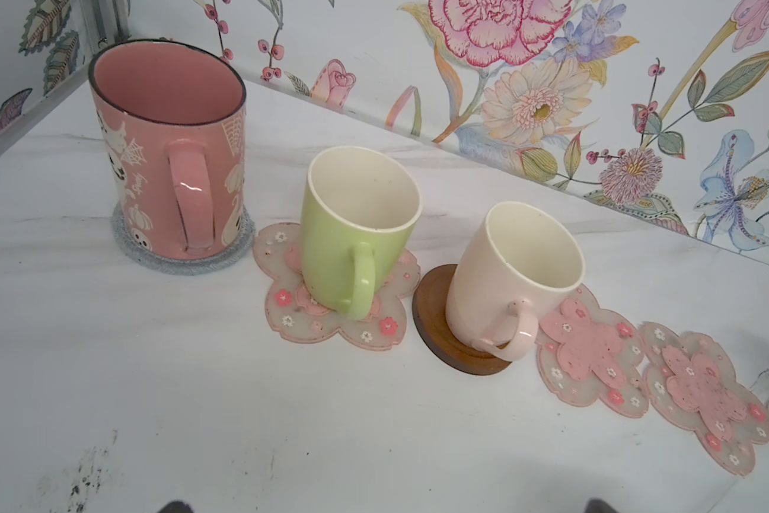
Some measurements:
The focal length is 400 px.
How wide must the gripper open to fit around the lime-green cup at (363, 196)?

Approximately 7.2 centimetres

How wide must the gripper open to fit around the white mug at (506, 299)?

Approximately 7.4 centimetres

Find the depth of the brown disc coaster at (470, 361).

Approximately 34.2 centimetres

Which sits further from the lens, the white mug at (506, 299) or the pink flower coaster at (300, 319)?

The pink flower coaster

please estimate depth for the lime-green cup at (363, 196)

Approximately 31.6 centimetres

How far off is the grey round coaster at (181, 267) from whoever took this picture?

Approximately 31.4 centimetres

